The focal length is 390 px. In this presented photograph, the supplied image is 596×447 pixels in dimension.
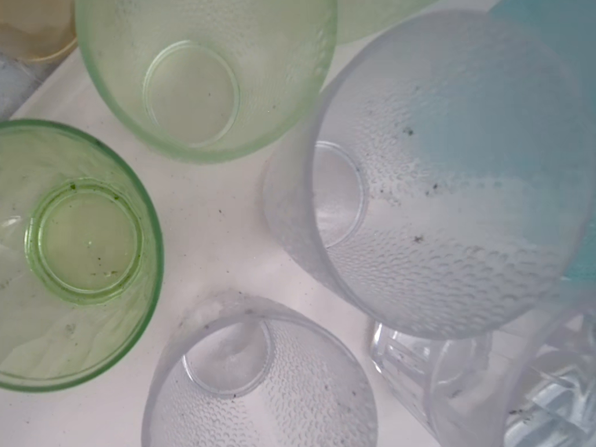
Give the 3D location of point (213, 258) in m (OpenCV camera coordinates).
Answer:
(-0.043, 0.016, 0.189)

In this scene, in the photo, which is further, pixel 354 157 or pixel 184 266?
pixel 354 157

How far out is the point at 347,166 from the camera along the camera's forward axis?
208mm

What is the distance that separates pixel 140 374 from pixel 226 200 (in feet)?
0.30

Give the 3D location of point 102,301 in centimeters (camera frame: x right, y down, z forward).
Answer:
(-9.3, 3.5, 16.7)

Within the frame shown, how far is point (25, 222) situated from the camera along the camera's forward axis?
6.17 inches

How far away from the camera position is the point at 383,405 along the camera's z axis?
22.0 cm

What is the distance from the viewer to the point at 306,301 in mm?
204

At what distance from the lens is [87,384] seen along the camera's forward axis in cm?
16.9

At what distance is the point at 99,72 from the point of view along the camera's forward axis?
0.10 metres

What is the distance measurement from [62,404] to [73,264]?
0.07 meters

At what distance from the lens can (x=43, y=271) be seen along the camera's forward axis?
161mm

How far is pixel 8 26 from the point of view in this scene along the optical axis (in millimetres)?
117

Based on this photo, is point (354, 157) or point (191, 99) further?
point (354, 157)

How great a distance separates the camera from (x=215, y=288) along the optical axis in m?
0.19

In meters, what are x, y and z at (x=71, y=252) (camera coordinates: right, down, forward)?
(-0.107, 0.013, 0.165)

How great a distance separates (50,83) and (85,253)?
0.242ft

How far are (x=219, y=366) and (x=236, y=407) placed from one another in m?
0.02

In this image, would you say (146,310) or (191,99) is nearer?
(146,310)

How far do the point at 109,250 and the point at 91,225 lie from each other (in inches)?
0.55
